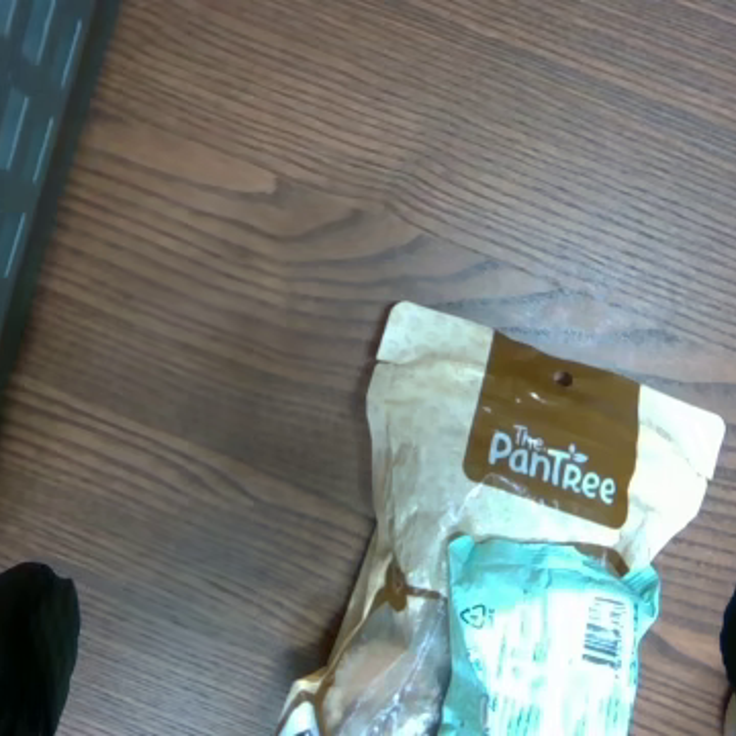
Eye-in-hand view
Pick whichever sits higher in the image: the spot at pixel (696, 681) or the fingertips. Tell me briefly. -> The fingertips are higher in the image.
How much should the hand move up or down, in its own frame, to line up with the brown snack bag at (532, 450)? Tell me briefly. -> Move the gripper 6.9 cm down.
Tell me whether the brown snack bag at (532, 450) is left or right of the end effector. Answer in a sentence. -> In the photo, the brown snack bag at (532, 450) is found to the right of the gripper.
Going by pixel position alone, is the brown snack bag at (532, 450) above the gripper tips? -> Yes.
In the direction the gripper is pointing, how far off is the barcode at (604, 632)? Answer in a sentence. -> In the pointing direction, the distance still to close between the jaws and the barcode at (604, 632) is 10.0 cm.
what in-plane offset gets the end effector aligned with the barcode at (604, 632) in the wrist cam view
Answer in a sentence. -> For the TCP to aim directly at the barcode at (604, 632), the required in-plane correction is 7.8 cm right and 11.6 cm down.
